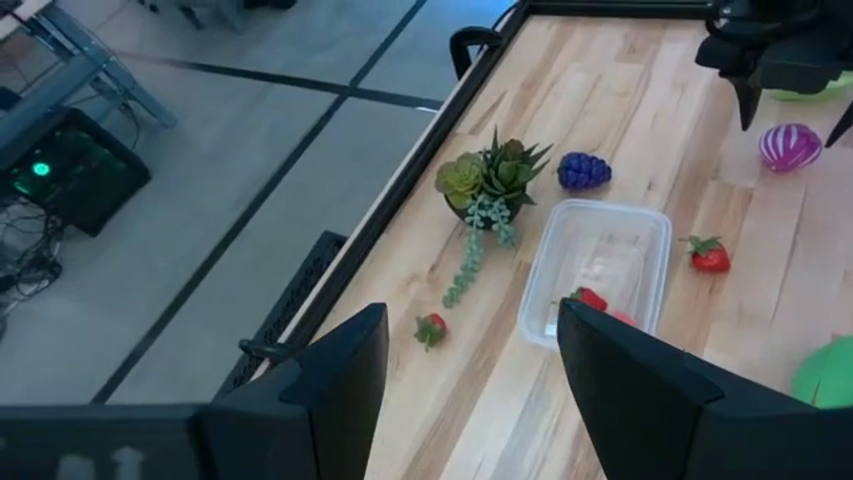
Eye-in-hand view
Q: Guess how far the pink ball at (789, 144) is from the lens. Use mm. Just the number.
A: 450
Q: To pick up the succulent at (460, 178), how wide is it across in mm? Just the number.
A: 60
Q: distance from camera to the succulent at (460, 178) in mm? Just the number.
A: 512
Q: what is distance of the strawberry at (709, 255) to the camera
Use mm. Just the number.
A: 432
